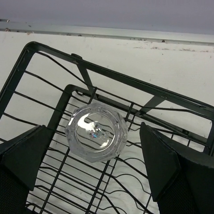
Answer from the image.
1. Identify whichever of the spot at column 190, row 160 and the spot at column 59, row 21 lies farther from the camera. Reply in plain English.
The farther one is the spot at column 59, row 21.
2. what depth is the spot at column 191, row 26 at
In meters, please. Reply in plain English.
Somewhere near 0.415 metres.
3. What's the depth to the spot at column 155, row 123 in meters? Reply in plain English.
Roughly 0.375 metres from the viewpoint.
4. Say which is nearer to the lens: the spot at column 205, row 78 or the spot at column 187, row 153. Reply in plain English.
The spot at column 187, row 153, I think.
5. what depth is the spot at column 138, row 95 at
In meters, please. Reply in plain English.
About 0.409 metres.
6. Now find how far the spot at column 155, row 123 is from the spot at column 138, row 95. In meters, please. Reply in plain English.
About 0.079 metres apart.
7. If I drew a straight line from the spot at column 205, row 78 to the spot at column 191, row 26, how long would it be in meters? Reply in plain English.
About 0.128 metres apart.
